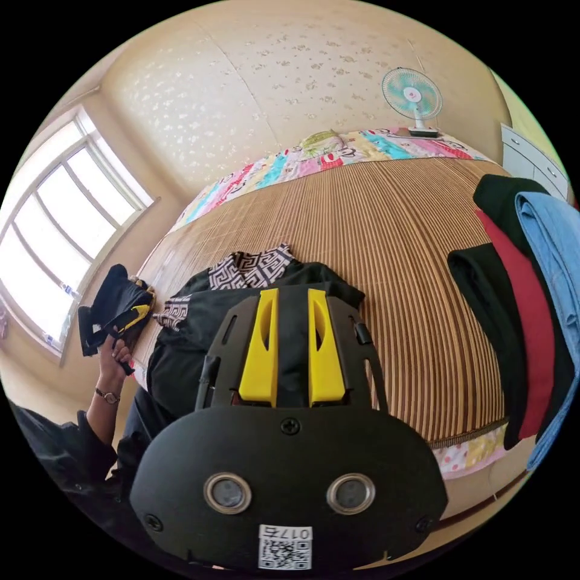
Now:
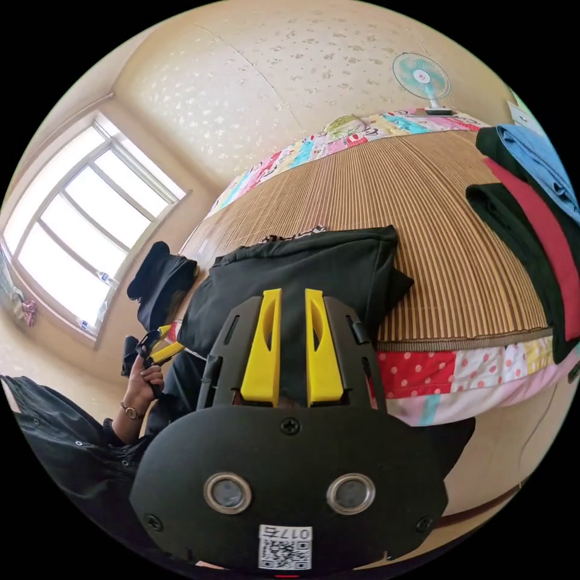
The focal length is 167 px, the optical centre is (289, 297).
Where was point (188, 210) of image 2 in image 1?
[154, 219]
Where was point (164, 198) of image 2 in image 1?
[132, 204]
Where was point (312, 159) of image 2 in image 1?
[282, 180]
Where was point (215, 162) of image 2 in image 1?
[186, 170]
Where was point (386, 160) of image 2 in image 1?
[359, 193]
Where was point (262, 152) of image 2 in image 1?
[234, 163]
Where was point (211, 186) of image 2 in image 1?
[179, 194]
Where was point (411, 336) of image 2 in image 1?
hidden
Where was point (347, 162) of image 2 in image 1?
[318, 188]
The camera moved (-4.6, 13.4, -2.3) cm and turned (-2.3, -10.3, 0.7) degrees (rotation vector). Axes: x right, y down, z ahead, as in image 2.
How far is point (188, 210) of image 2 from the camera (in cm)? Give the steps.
In image 1: (154, 219)
Lens distortion: too large to triangulate
Depth by eye ≈ 183.5 cm
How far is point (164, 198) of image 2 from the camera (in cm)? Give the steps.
In image 1: (132, 204)
Lens distortion: too large to triangulate
Depth by eye ≈ 172.3 cm
